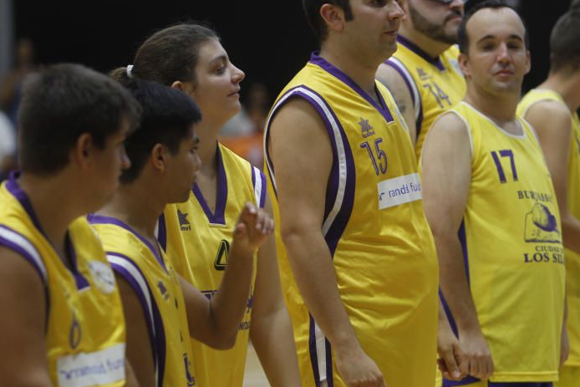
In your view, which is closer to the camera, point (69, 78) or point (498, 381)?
point (69, 78)

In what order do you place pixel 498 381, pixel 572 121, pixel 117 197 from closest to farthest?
pixel 117 197 < pixel 498 381 < pixel 572 121

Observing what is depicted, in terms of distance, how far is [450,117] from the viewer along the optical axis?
731 cm

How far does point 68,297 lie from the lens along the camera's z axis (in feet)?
13.4

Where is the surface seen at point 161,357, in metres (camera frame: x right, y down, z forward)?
(-0.26, 0.33, 4.68)

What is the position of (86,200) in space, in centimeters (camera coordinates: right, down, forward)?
(-36, 1, 411)

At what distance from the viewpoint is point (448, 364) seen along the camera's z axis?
699 cm

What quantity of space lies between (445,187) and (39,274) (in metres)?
3.28

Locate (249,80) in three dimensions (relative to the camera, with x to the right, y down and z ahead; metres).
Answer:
(-0.56, -1.55, 31.95)

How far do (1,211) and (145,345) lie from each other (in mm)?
672

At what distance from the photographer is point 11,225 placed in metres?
3.94

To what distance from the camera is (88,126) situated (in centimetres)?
403

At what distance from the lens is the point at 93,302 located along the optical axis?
4194 mm

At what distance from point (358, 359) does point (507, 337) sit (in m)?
1.27

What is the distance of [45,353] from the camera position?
393cm

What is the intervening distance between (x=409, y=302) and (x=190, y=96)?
1223mm

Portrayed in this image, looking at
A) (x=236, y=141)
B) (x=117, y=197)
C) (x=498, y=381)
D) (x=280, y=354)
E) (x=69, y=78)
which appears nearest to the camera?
(x=69, y=78)

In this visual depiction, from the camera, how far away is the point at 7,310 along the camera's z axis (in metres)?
3.80

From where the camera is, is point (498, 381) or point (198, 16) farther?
point (198, 16)

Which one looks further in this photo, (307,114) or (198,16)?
(198,16)

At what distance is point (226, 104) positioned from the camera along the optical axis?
18.8 feet

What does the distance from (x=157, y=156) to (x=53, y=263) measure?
0.74 m

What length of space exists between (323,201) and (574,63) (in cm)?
267
